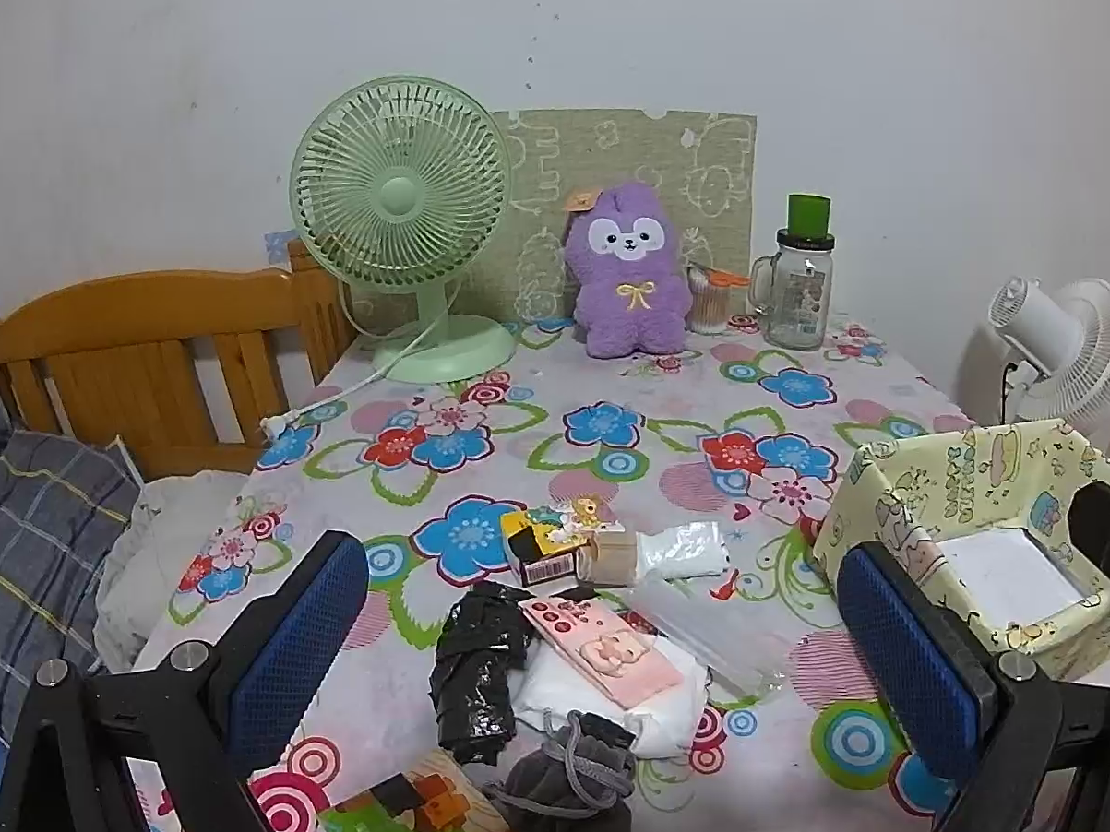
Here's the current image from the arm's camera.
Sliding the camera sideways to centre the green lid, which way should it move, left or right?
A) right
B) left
A) right
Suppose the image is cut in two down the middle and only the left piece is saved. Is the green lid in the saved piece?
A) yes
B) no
B) no
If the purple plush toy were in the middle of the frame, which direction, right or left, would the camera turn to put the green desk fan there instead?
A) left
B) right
A) left
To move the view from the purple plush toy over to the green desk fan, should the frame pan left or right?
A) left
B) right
A) left
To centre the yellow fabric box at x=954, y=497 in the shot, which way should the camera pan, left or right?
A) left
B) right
B) right
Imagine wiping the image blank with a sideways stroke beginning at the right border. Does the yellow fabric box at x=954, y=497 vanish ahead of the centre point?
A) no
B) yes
B) yes
